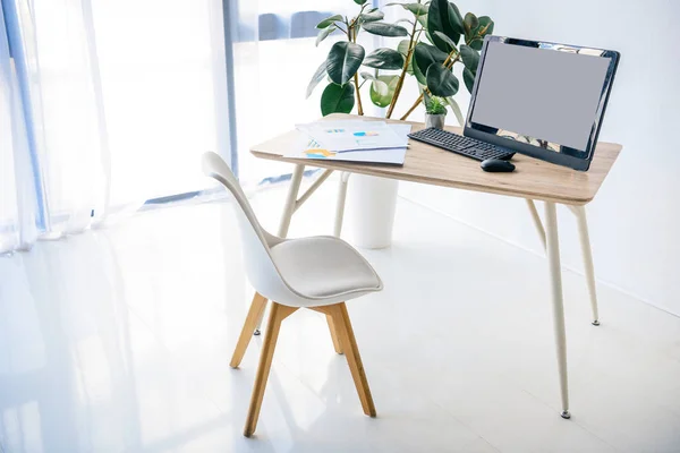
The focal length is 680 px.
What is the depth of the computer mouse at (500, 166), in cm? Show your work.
Opposite edges: (480, 165), (514, 165)
True size: about 9.7 cm
Size in the image = 514 - 480 = 34 px
Depth = focal length * true size / size in the image = 680 * 9.7 / 34 = 194.0 cm
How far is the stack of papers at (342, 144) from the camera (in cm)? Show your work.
Opposite edges: (297, 136), (407, 144)
True size: about 34.8 cm
Size in the image = sqrt((407 - 297)^2 + (144 - 136)^2) = 110 px
Depth = focal length * true size / size in the image = 680 * 34.8 / 110 = 215.1 cm
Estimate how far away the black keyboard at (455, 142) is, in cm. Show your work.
Opposite edges: (418, 131), (509, 160)
True size: about 30.0 cm
Size in the image = sqrt((509 - 418)^2 + (160 - 131)^2) = 96 px
Depth = focal length * true size / size in the image = 680 * 30.0 / 96 = 212.5 cm
